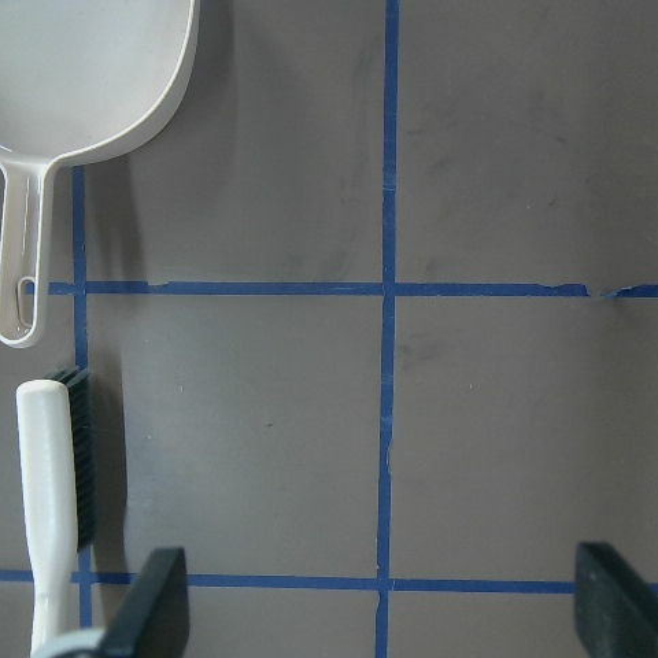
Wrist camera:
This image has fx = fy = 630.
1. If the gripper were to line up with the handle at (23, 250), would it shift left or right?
Left
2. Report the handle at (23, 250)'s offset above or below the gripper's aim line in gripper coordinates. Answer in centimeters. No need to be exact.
Up 9 cm
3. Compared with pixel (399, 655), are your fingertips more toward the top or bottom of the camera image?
Top
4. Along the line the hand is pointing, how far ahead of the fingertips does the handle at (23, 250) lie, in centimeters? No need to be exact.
29 cm
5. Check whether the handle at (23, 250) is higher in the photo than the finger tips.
Yes
